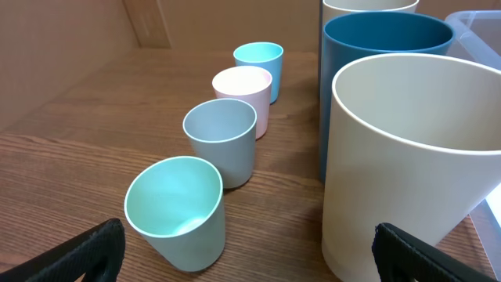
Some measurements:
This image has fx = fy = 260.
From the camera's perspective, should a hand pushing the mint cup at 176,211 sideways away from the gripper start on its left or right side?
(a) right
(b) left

(a)

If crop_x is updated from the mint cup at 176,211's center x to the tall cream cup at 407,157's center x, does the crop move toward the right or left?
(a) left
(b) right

(b)

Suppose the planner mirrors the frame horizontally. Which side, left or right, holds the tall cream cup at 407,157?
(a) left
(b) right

(a)

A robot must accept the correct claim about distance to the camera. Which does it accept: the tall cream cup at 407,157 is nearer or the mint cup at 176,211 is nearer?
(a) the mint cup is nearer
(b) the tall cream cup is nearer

(b)

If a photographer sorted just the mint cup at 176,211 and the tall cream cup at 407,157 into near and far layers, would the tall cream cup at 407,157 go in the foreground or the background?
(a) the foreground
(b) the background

(a)

